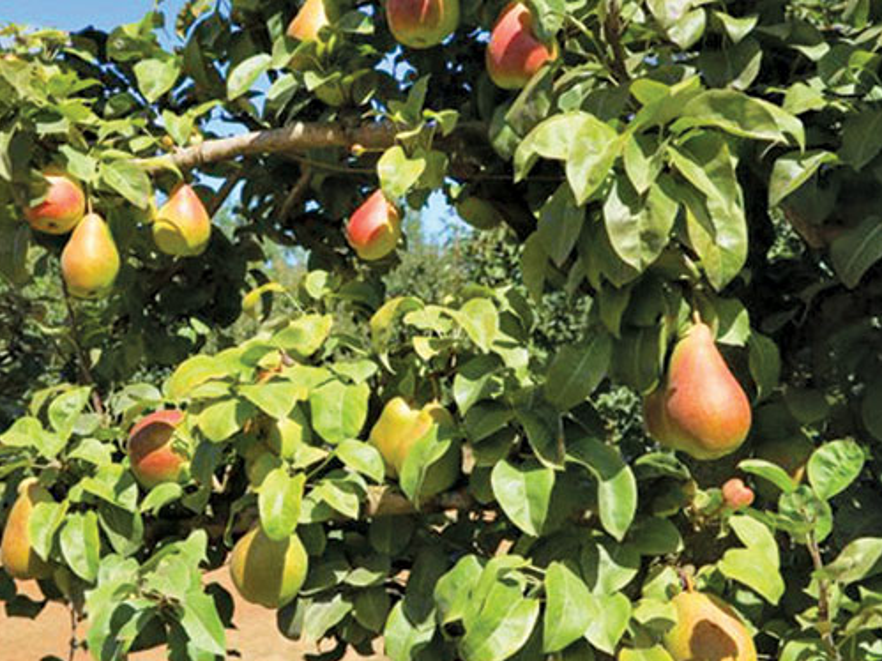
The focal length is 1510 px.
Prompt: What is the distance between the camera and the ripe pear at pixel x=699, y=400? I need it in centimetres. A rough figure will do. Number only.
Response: 107

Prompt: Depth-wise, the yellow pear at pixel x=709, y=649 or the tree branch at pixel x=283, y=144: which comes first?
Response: yellow pear

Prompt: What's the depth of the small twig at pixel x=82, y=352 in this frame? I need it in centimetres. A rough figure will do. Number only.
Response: 158

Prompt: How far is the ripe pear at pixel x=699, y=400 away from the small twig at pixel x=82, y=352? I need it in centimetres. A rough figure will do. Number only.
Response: 75

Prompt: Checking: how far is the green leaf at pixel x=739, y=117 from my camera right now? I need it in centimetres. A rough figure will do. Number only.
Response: 98

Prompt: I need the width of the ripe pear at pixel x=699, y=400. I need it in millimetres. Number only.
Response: 73

